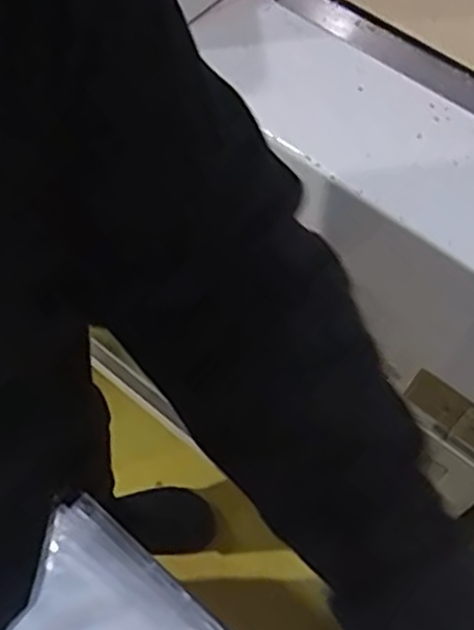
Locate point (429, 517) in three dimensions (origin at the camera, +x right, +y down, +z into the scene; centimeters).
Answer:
(8.8, 9.2, 34.0)

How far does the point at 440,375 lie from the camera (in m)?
0.621

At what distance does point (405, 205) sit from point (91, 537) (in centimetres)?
30.9

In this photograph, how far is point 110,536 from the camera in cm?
45.6

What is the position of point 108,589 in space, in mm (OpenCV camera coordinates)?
(-77, 163, 444)

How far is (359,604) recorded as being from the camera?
358mm

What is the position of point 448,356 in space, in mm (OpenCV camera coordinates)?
(170, 33, 596)

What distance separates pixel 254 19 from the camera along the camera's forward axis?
2.003 ft

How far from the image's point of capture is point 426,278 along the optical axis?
0.547 m

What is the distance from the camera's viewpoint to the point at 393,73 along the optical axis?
1.905ft

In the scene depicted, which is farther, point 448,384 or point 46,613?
point 448,384

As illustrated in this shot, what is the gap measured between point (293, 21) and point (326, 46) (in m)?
0.038

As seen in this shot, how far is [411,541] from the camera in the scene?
0.340m

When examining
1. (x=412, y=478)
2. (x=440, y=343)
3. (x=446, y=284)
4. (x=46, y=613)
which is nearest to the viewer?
(x=412, y=478)

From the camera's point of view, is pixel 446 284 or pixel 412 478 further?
pixel 446 284

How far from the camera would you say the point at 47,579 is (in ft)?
1.465

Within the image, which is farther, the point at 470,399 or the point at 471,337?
the point at 470,399

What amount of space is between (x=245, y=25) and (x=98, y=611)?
0.461 meters

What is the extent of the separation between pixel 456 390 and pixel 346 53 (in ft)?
0.960

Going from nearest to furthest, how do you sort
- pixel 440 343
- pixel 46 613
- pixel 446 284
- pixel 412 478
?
1. pixel 412 478
2. pixel 46 613
3. pixel 446 284
4. pixel 440 343

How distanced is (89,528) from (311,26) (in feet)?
1.421

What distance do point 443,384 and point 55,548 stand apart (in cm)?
34.2

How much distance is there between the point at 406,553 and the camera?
1.118 feet
